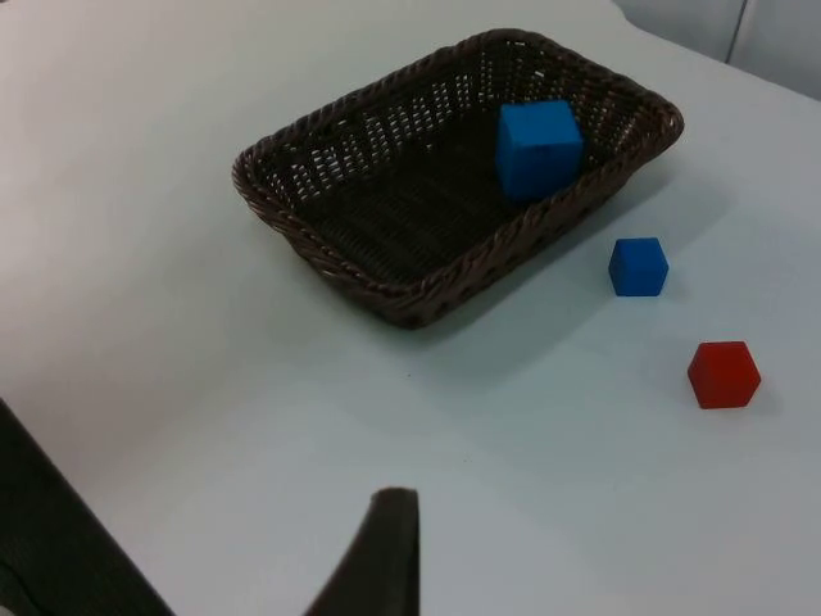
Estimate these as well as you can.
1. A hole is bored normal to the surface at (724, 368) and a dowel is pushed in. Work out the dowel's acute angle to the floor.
approximately 81°
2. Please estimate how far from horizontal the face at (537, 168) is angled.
approximately 88°
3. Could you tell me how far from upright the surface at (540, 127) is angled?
approximately 88°
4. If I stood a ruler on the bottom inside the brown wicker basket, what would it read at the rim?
approximately 5.7 centimetres
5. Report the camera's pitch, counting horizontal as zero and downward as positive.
approximately 46°
